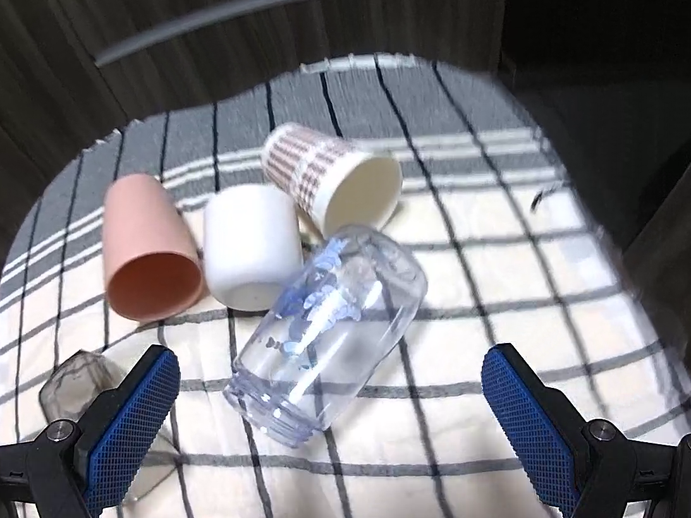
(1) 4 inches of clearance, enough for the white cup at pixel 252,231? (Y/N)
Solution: Y
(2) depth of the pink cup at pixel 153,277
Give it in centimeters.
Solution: ~27.5 centimeters
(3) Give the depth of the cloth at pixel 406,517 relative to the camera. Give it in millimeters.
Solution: ~182 millimeters
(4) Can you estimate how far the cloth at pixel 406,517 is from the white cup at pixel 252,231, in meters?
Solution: ~0.198 meters
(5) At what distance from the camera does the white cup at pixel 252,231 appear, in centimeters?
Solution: ~23.7 centimeters
